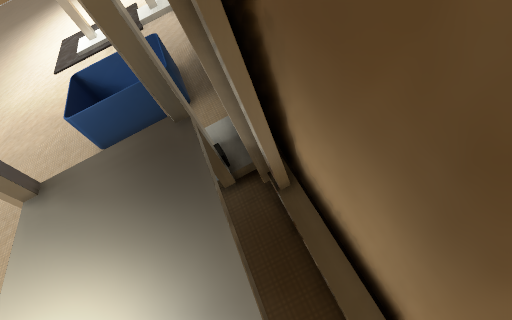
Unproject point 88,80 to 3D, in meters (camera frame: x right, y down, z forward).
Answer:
(-0.821, -0.390, 1.310)

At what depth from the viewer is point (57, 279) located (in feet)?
1.53

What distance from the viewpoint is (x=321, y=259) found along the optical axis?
56.8cm

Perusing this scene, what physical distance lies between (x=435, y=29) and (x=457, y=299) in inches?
8.89

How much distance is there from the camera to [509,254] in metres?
0.14

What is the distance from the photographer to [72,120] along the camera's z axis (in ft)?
3.41

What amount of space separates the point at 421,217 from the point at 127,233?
0.46 metres

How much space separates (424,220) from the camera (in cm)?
21.3

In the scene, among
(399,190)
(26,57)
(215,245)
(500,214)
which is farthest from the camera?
(26,57)

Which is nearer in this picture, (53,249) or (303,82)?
(303,82)

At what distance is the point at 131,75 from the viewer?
1.37 m

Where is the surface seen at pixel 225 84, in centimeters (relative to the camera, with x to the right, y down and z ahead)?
(-5.8, -14.2, 50.4)

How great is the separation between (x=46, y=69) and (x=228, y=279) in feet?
7.81

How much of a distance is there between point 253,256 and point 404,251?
0.48 m

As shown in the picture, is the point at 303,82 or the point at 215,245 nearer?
the point at 303,82

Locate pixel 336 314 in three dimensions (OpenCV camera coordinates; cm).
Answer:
(17.5, 33.5, 58.0)

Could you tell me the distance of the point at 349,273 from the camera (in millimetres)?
537

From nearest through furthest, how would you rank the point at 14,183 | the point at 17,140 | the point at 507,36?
the point at 507,36, the point at 14,183, the point at 17,140

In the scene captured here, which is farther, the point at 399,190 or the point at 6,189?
the point at 6,189

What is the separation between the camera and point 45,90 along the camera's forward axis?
1.77 metres

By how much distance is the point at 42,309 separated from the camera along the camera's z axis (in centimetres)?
44.1

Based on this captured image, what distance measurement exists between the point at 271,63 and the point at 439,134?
0.32 metres

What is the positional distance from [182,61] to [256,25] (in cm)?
116.8
